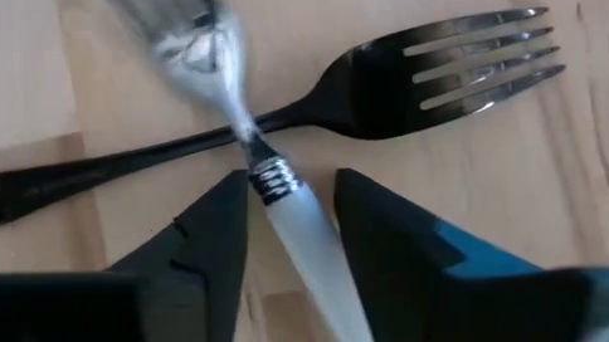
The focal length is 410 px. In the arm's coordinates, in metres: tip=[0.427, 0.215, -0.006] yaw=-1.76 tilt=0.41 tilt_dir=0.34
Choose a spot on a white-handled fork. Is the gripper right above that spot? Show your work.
White-handled fork: pixel (292, 223)
Spot straight below the gripper: (300, 185)
Offset right in the picture: about -0.001 m
Offset up in the picture: about -0.007 m
Picture right, in the arm's axes = (cos(yaw), sin(yaw)) = (cos(-1.76), sin(-1.76)) = (-0.188, -0.982)
Picture up, in the arm's axes = (-sin(yaw), cos(yaw)) = (0.982, -0.188)
Move = offset right * picture right + offset up * picture up = -0.001 * (-0.188, -0.982) + (-0.007) * (0.982, -0.188) = (-0.007, 0.002) m
Goal = tip + move = (0.427, 0.215) + (-0.007, 0.002) = (0.420, 0.217) m
Distance to move = sqrt((-0.007)^2 + 0.002^2) = 0.007 m
Lined up (within 0.02 m)? 0.007 < 0.02, so yes
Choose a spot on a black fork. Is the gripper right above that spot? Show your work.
Black fork: pixel (140, 166)
Spot straight below the gripper: (300, 185)
Offset right in the picture: about -0.044 m
Offset up in the picture: about 0.004 m
Picture right, in the arm's axes = (cos(yaw), sin(yaw)) = (cos(-1.76), sin(-1.76)) = (-0.188, -0.982)
Picture up, in the arm's axes = (-sin(yaw), cos(yaw)) = (0.982, -0.188)
Move = offset right * picture right + offset up * picture up = -0.044 * (-0.188, -0.982) + 0.004 * (0.982, -0.188) = (0.012, 0.042) m
Goal = tip + move = (0.427, 0.215) + (0.012, 0.042) = (0.439, 0.257) m
Distance to move = sqrt(0.012^2 + 0.042^2) = 0.044 m
Lined up (within 0.02 m)? 0.044 >= 0.02, so no
